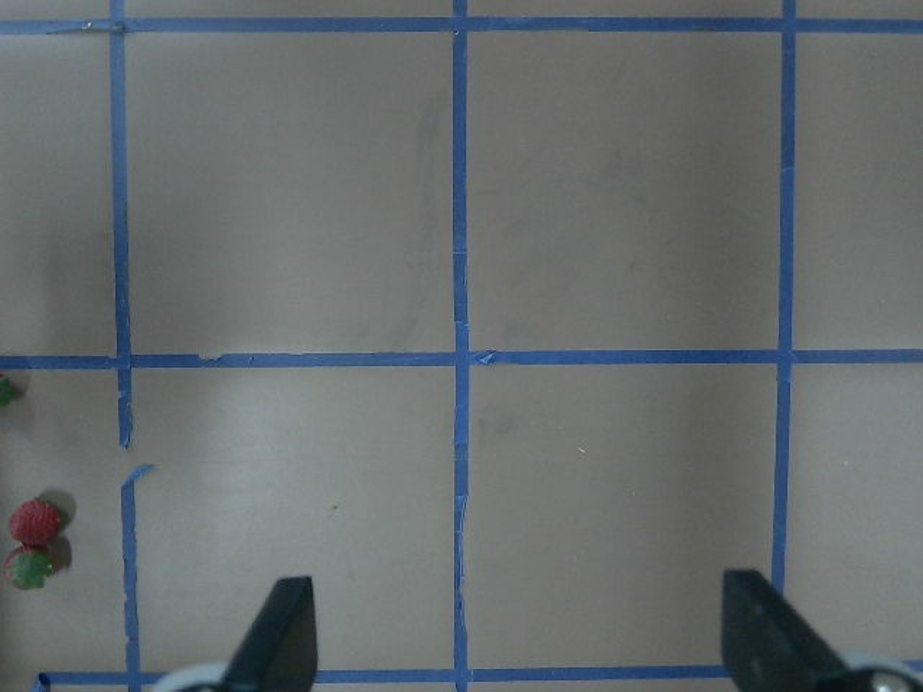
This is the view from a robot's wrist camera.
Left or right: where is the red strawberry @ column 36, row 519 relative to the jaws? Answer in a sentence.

The red strawberry @ column 36, row 519 is positioned to the gripper's left.

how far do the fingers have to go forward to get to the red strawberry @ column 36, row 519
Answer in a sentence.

The forward offset of the red strawberry @ column 36, row 519 from the gripper's fingertips along the gripper's pointing direction is 29.6cm.

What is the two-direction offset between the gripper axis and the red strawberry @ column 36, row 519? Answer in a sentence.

The sideways and vertical offset from the gripper's axis to the red strawberry @ column 36, row 519 is 31.5cm left and 9.4cm down.

